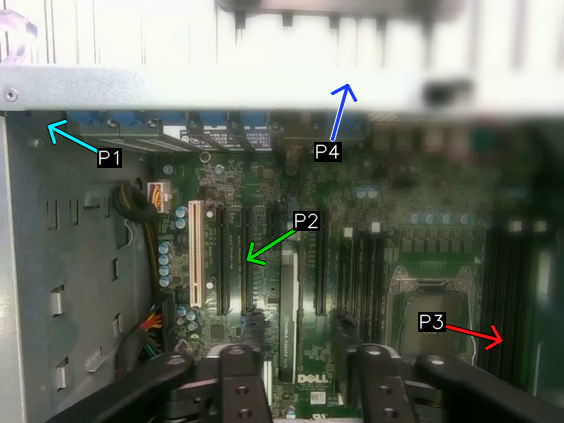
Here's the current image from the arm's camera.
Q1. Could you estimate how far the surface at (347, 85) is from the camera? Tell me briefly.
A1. The depth at the surface at (347, 85) is 0.131 meters.

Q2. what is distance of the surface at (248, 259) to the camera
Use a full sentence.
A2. Relative to the camera, the surface at (248, 259) sits at a depth of 0.289 meters.

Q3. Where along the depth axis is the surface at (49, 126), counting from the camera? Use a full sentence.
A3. The distance from the camera to the surface at (49, 126) is 0.161 meters.

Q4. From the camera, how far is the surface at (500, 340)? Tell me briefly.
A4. The surface at (500, 340) is at a depth of 0.298 meters.

